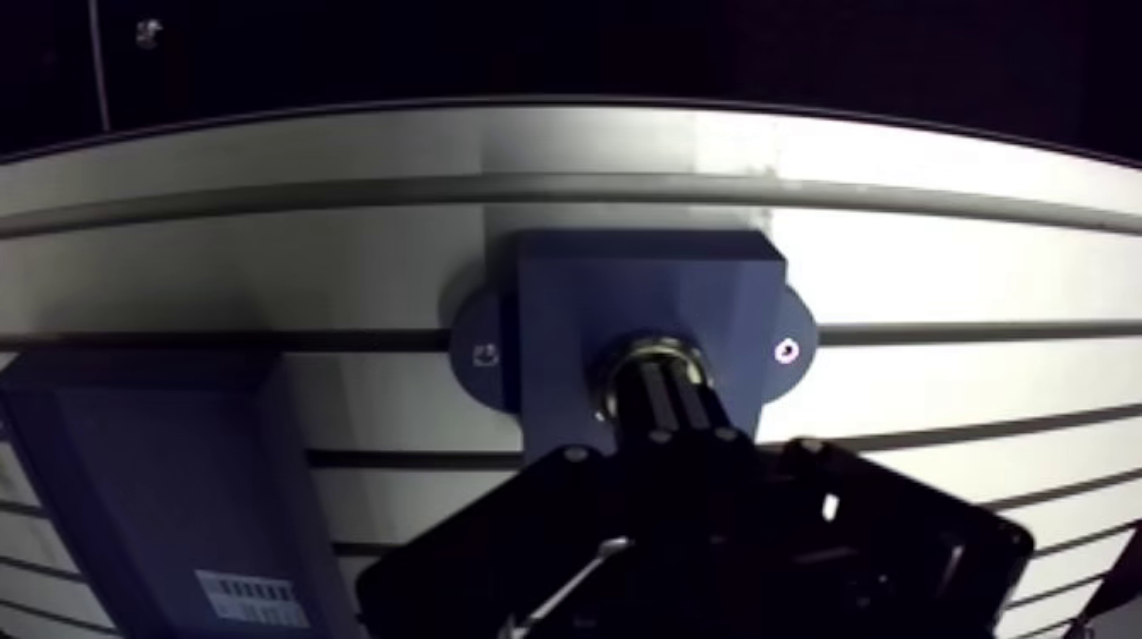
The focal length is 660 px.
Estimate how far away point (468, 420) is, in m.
0.22
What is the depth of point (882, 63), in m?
0.17
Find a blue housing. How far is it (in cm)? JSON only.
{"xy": [561, 306], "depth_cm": 17.7}
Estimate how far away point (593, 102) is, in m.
0.18
